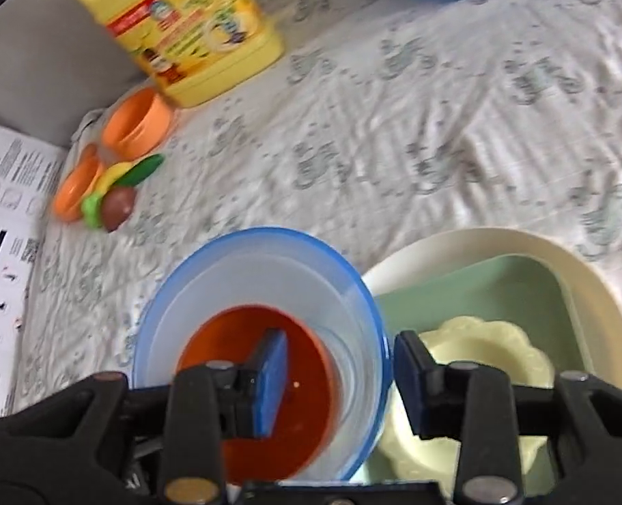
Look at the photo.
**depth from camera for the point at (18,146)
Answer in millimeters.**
Maybe 763mm.

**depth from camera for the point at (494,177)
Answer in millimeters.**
Maybe 314mm.

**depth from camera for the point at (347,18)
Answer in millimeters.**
Maybe 485mm.

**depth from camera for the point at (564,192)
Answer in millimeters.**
Maybe 282mm.

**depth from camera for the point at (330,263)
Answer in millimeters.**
Maybe 153mm.

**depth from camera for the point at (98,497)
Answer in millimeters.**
Maybe 55mm.

